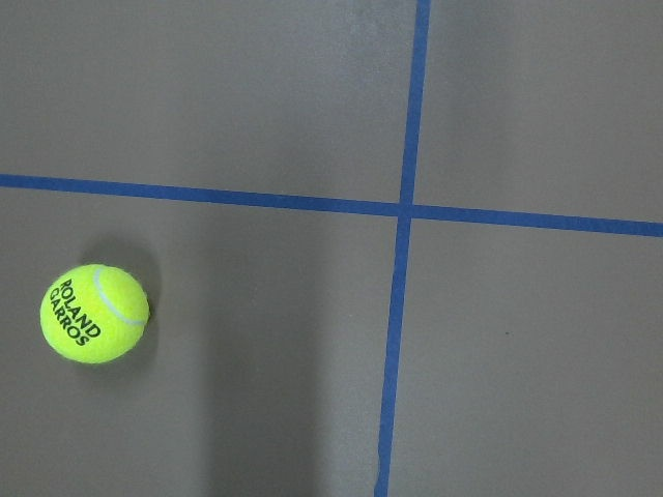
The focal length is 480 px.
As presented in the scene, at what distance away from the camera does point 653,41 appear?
347 millimetres

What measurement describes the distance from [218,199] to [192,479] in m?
0.22

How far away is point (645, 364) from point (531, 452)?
10.5cm

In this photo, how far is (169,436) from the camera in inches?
14.61

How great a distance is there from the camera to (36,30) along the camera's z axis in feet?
1.24

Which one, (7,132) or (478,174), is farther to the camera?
(7,132)

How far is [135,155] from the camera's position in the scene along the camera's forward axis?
0.37 m

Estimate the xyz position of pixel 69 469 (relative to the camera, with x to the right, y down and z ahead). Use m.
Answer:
(-0.207, 0.177, 0.377)

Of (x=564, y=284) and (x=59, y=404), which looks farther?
(x=59, y=404)

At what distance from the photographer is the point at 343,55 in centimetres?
36.2

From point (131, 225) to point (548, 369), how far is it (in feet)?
1.10

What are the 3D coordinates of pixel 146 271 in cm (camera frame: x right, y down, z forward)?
(-14.4, 1.9, 37.2)

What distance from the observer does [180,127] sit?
370 millimetres

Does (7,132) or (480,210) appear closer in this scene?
(480,210)

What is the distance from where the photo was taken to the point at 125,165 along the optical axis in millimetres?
373

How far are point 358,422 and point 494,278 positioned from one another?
14.9cm

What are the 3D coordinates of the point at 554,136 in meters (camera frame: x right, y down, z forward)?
(0.164, -0.082, 0.351)

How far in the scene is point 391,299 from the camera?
1.180 ft

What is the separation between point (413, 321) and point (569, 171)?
159 millimetres

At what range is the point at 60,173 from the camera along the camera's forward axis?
377 millimetres

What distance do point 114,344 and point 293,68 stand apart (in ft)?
0.78
